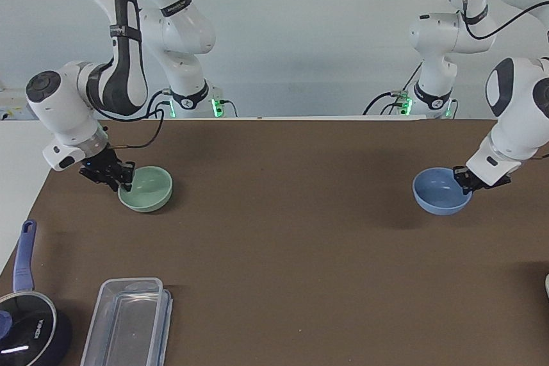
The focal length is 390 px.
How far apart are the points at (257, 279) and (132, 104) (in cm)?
47.2
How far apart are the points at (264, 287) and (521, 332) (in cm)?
58.3
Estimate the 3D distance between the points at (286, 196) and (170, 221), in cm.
30.8
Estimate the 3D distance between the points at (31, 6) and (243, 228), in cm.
135.0
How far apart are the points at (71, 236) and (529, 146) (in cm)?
104.6
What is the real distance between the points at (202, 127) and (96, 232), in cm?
43.0
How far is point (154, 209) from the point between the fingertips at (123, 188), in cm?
11.2
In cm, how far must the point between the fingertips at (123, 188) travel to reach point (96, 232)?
12.8
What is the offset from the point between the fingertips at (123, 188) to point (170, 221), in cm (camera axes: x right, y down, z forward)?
13.2, 8.5, -1.8
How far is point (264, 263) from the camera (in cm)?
96.2
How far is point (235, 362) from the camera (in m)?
0.825
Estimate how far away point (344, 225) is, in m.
1.025
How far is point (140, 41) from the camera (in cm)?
82.6
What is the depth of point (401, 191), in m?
1.097
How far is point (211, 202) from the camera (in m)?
1.058
